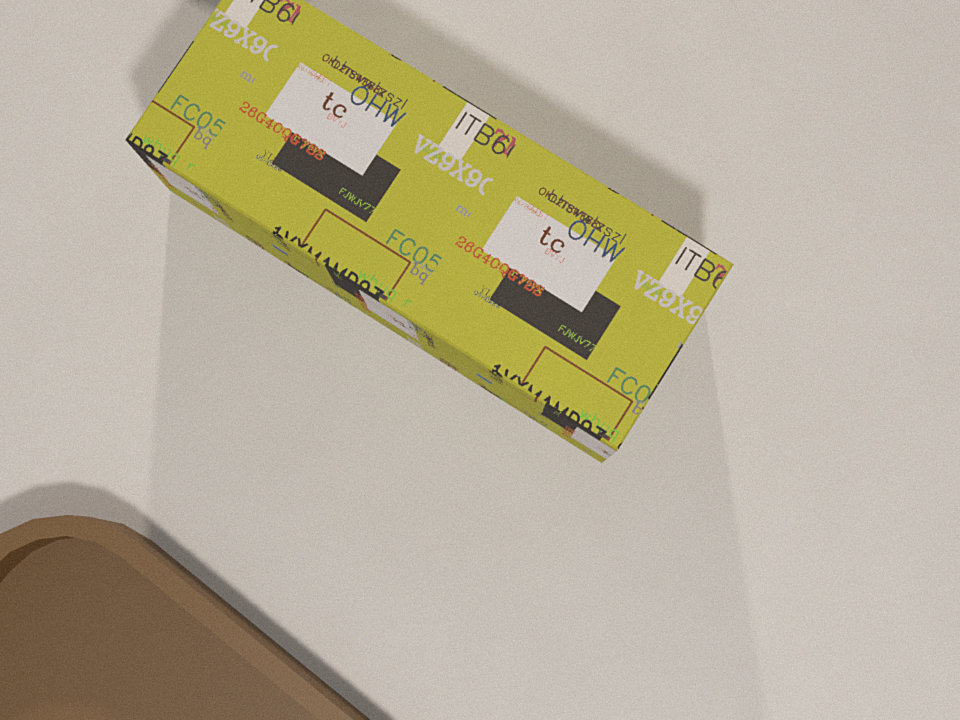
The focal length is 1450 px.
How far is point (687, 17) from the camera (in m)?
0.569
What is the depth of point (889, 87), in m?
0.565
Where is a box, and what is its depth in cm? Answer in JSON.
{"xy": [429, 216], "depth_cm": 48.7}
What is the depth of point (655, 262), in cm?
48.4
